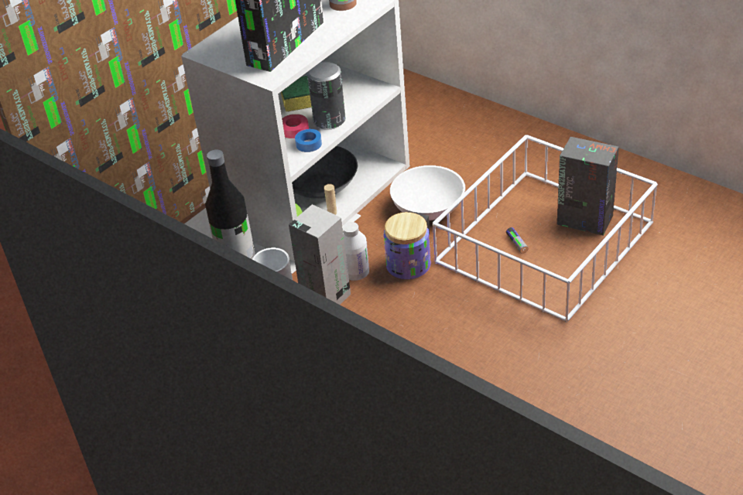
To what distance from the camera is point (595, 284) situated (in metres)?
2.220

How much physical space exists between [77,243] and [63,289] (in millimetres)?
187

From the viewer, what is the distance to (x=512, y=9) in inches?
99.10

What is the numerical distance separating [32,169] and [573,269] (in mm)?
1045

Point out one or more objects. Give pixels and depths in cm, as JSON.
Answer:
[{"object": "battery", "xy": [517, 240], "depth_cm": 231.8}, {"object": "cylinder", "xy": [330, 199], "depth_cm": 239.5}]

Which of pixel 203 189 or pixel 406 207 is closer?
pixel 406 207

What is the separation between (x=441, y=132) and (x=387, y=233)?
49.3cm

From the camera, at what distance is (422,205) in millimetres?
2444

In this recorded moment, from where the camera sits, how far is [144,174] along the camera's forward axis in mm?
2812

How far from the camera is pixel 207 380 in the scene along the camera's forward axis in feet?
6.139

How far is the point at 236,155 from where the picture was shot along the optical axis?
7.392 feet

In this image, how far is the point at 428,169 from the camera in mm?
2468

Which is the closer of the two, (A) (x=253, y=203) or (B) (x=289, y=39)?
(B) (x=289, y=39)

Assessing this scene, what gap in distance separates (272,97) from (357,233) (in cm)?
33.1

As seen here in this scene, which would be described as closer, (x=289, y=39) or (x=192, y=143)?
(x=289, y=39)

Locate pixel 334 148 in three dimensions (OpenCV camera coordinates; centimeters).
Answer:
(-8.1, -21.7, 253.1)

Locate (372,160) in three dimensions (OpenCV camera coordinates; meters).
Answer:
(0.003, -0.193, 2.560)

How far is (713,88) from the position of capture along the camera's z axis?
2.297 metres
